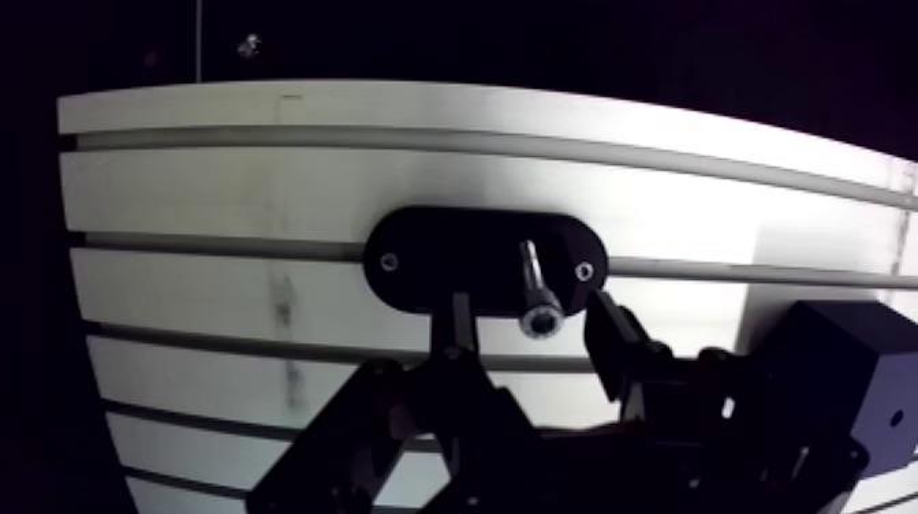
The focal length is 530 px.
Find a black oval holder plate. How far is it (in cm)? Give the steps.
Location: (451, 245)
Endpoints: (363, 257), (606, 268)
Size in pixels = √((606 - 363)² + (268 - 257)²) = 243 px
Physical size ≈ 10.3 cm
Depth = focal length · physical size / size in pixels = 530 · 10.3 / 243 = 22.5 cm
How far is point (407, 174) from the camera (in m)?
0.217
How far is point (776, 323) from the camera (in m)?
0.238
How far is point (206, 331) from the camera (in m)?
0.238
